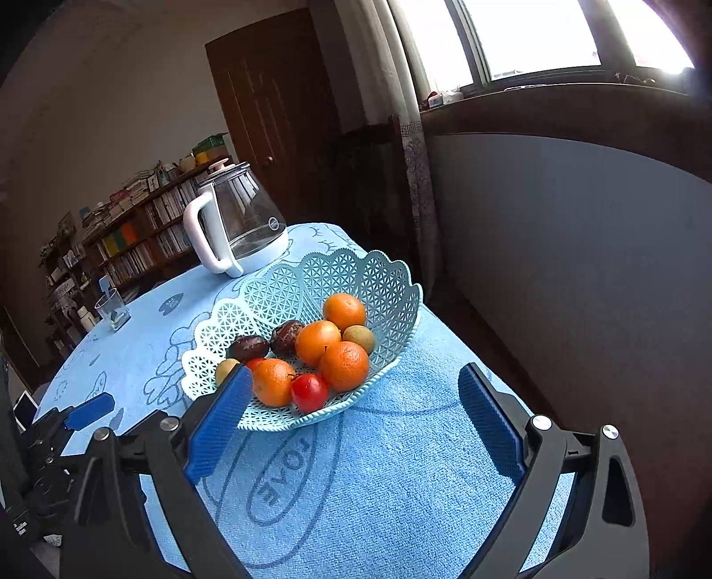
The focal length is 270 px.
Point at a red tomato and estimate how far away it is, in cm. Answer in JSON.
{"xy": [310, 389], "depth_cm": 18.0}
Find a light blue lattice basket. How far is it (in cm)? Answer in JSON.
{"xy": [290, 292], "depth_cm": 30.9}
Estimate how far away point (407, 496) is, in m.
0.118
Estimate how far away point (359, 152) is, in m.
1.252
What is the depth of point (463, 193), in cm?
87.1
